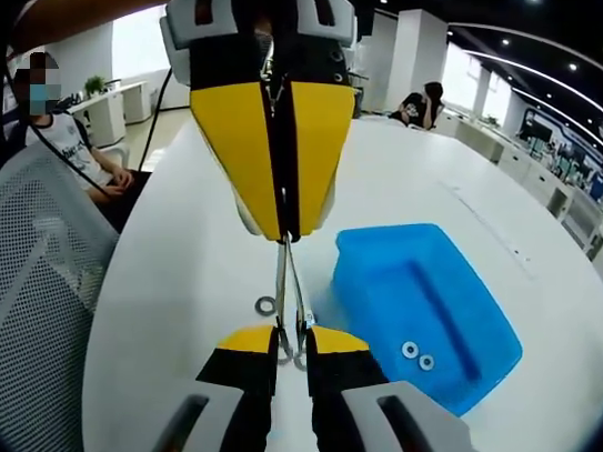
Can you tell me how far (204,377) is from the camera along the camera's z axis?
6.1 cm

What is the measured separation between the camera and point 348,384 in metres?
0.062

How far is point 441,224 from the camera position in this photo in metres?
0.316

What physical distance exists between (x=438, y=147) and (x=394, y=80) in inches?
150.00

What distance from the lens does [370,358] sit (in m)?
0.075

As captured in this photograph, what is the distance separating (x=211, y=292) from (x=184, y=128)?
532mm

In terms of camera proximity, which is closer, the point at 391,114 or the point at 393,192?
the point at 393,192

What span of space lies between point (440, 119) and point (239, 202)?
3.463m

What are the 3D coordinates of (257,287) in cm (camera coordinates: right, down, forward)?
(-3.9, 5.5, 20.2)

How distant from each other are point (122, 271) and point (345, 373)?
0.751ft

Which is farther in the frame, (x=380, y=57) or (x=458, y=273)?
(x=380, y=57)

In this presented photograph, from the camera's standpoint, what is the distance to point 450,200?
15.13 inches

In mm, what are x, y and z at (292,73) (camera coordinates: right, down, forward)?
(-3, -47, 62)

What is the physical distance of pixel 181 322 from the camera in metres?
0.162

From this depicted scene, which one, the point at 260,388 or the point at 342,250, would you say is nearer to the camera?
the point at 260,388

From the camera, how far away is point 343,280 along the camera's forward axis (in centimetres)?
18.9

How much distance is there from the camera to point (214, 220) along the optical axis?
26.6cm
